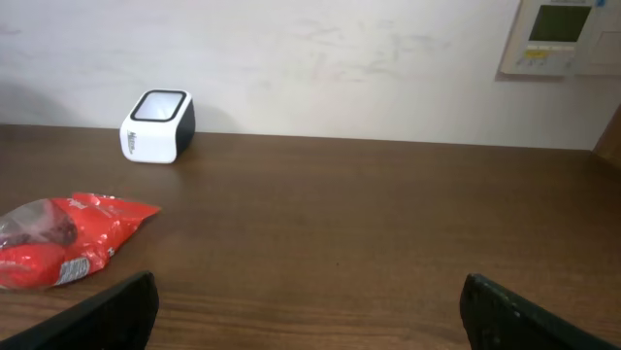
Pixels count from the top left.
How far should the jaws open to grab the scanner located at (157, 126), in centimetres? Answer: 11.5
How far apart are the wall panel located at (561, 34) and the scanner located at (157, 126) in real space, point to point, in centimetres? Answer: 70.1
